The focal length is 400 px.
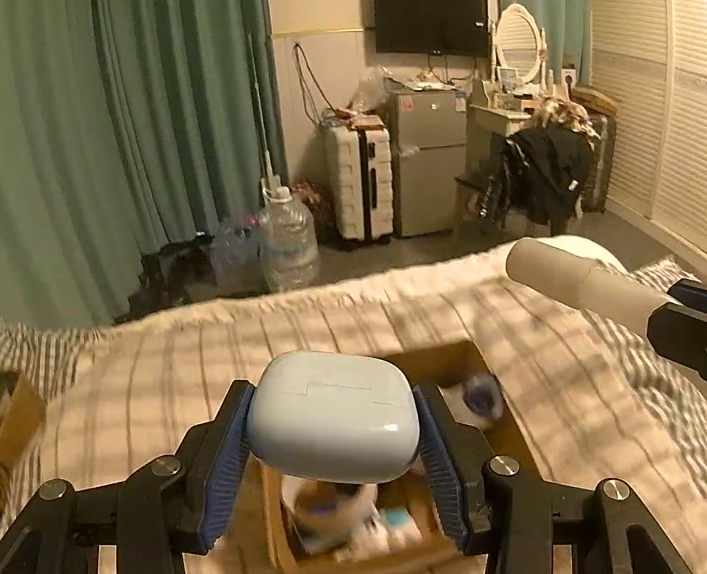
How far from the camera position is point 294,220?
1682mm

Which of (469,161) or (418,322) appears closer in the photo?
(418,322)

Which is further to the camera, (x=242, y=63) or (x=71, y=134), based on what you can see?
(x=242, y=63)

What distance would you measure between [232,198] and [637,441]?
2.232m

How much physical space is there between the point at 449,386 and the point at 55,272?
1267mm

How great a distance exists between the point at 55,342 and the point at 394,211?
1799 millimetres

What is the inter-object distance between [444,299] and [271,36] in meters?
1.890

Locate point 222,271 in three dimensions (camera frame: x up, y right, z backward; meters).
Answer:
(0.076, -0.643, -1.871)

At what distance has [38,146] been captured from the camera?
0.968m

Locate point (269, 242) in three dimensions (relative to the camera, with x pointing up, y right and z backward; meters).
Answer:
(0.199, -0.370, -1.712)

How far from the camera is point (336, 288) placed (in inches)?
29.38

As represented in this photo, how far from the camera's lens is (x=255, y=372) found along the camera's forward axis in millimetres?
460

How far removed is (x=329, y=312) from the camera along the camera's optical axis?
588 millimetres

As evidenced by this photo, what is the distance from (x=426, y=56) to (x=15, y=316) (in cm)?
229.5

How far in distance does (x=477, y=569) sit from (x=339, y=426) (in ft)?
1.065

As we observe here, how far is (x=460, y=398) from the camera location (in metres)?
0.314

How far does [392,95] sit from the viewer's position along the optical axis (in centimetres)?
178.6

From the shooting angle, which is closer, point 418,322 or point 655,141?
point 418,322

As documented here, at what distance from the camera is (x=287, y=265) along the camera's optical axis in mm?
1767

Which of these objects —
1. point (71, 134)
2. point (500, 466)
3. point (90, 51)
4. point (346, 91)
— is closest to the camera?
point (500, 466)

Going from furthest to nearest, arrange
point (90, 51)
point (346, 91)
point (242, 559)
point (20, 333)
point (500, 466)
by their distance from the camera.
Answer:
point (346, 91), point (90, 51), point (20, 333), point (242, 559), point (500, 466)

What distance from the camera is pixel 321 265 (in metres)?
1.957

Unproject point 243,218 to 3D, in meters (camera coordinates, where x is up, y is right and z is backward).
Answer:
(0.378, -0.605, -2.108)
